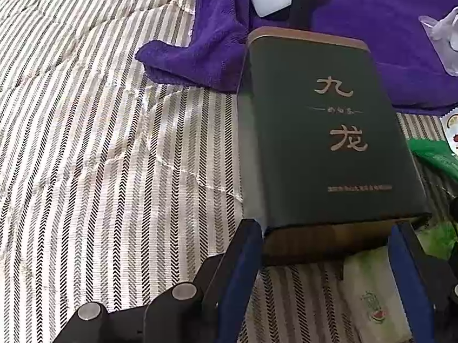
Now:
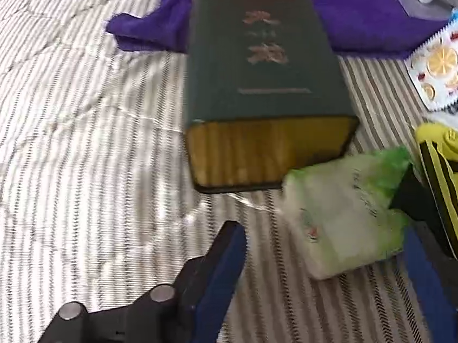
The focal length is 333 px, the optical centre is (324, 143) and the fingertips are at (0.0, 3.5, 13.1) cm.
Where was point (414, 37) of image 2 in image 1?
[453, 96]
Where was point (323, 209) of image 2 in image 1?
[384, 292]
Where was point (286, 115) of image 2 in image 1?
[371, 218]
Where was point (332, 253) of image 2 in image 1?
[392, 331]
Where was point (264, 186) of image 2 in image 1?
[319, 258]
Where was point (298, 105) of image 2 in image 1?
[381, 204]
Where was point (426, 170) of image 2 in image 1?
out of view
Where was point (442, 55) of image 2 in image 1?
out of view
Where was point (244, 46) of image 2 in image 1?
[322, 127]
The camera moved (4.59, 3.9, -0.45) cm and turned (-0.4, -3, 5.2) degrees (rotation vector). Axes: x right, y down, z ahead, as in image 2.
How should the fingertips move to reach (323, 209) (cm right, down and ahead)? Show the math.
Same point in image 1: (384, 292)
Lens distortion: too large to triangulate
Depth by eye ≈ 15.6 cm
Right of the camera = (x − centre x) × depth ÷ focal length = (323 − 324) × 15.6 ÷ 333 = 0.0 cm
Down from the camera = (y − centre y) × depth ÷ focal length = (209 − 143) × 15.6 ÷ 333 = 3.1 cm
Offset = (right, down, depth) − fingertips = (0.0, 3.1, 15.6) − (0.0, 3.5, 13.1) = (0.0, -0.4, 2.5) cm
Between the fingers? no
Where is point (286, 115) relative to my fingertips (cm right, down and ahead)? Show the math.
Same point in image 1: (371, 218)
Lens distortion: small
Without the rotation = (371, 218) rotated by (0.4, 3, -5.2) degrees = (395, 211)
Shift in x = 395 − 286 = 109 px
Pixels from centre = 395 − 324 = 71 px
Depth = (focal length × move right − pixels from centre × move ahead) ÷ shift = (333 × 4.59 − 71 × (-0.45)) ÷ 109 = (1528.47 − (-31.95)) ÷ 109 = 1560.42 ÷ 109 = 14.3 cm
Right of the camera = (x − centre x) × depth ÷ focal length = (286 − 324) × 14.3 ÷ 333 = -1.6 cm
Down from the camera = (y − centre y) × depth ÷ focal length = (115 − 143) × 14.3 ÷ 333 = -1.2 cm
Offset = (right, down, depth) − fingertips = (-1.6, -1.2, 14.3) − (0.0, 3.5, 13.1) = (-1.6, -4.7, 1.2) cm
Between the fingers? no
